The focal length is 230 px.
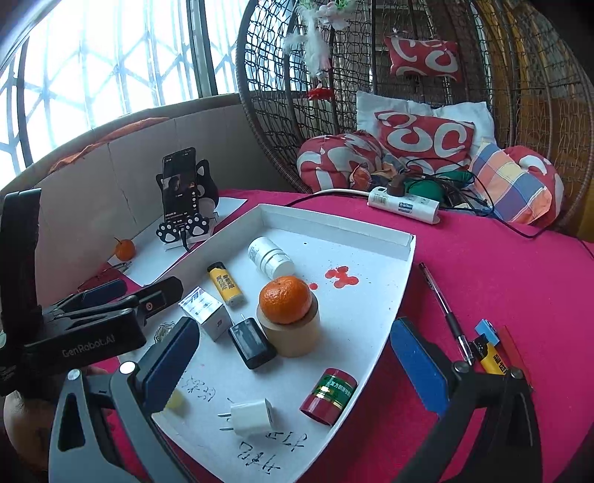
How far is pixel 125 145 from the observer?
1.185 feet

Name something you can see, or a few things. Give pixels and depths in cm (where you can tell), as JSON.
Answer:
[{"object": "pen", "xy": [446, 310], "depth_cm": 19.5}, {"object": "orange", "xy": [285, 300], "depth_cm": 16.2}, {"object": "tan cylinder", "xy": [293, 336], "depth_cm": 17.0}, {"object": "yellow lighter", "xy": [225, 285], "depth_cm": 26.2}, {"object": "white charger", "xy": [251, 416], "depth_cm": 12.9}, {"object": "pink tabletop", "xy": [501, 268]}]

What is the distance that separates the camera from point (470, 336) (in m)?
0.17

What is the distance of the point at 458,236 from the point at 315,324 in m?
0.28

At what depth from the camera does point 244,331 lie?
19.7 cm

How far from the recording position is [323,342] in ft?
0.66

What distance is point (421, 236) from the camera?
30.9cm

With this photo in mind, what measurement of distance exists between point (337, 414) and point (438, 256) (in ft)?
0.79

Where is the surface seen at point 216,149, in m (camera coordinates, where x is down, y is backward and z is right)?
(-0.303, -0.607, -0.236)

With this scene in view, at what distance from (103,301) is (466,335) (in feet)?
1.18

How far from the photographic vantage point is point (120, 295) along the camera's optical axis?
0.18 metres

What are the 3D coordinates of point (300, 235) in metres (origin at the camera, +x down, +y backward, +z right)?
(-0.023, -0.348, 0.008)

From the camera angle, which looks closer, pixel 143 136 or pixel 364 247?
pixel 364 247

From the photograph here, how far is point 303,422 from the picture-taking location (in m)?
0.14

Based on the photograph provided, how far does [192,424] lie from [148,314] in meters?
0.12

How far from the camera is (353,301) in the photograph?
0.23 meters

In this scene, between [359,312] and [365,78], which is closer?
[359,312]
